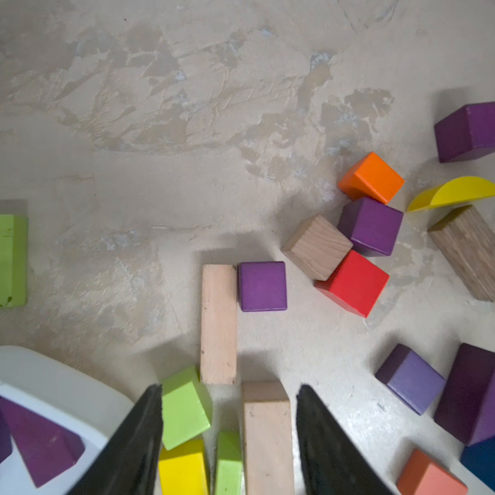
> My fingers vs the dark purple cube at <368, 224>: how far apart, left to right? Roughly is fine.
Right: 9 cm
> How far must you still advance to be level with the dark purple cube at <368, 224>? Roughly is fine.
About 10 cm
